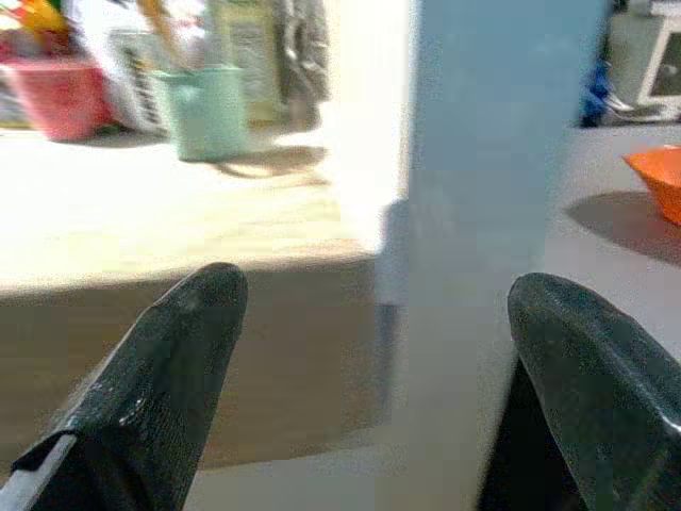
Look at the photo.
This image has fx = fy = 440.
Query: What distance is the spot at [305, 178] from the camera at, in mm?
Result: The depth is 307 millimeters.
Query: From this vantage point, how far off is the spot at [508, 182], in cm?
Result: It's roughly 21.8 centimeters from the lens.
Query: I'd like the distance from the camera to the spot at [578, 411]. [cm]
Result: 7.6 centimeters.
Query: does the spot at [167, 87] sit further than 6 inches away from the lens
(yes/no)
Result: Yes.
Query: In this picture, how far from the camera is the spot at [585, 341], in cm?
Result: Roughly 7.2 centimeters.
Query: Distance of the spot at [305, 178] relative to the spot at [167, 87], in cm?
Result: Looks like 13.0 centimeters.
